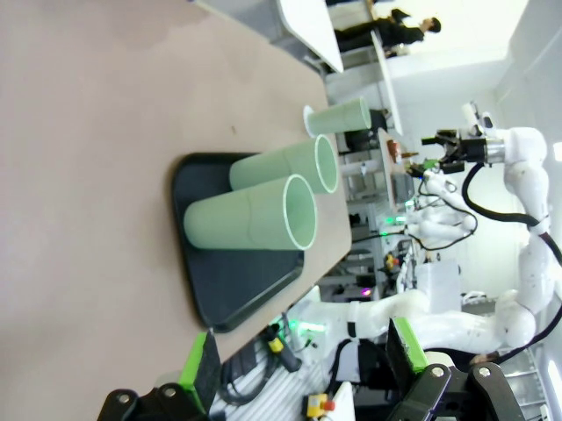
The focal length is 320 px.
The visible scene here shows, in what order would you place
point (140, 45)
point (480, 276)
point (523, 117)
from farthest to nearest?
point (480, 276) → point (523, 117) → point (140, 45)

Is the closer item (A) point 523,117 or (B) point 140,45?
(B) point 140,45

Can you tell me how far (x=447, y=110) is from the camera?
3977mm

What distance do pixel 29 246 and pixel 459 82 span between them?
15.110ft

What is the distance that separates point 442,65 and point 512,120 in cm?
149.6

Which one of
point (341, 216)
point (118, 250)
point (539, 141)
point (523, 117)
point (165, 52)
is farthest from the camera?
point (523, 117)

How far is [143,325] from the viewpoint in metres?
0.33

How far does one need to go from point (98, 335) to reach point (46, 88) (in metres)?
0.26

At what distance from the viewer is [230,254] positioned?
0.49 meters

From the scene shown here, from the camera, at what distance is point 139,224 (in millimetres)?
350

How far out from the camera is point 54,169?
10.18 inches

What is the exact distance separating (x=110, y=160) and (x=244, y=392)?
62.6 centimetres

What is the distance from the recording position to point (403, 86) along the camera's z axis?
360.6 centimetres

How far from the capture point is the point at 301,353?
0.90m

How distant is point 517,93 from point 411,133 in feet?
5.67

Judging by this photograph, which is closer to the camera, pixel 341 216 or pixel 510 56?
pixel 341 216

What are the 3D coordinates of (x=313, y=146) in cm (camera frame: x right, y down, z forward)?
(4.5, -9.4, 42.7)

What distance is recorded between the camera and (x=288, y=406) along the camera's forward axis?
0.85 m

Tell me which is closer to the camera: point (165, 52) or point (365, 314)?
point (165, 52)

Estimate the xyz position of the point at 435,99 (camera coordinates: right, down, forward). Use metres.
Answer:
(2.236, -1.670, 4.015)

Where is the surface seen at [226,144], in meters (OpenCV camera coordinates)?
(-0.090, -0.118, 0.516)

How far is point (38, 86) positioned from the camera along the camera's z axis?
0.779 feet

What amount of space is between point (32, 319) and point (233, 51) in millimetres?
556
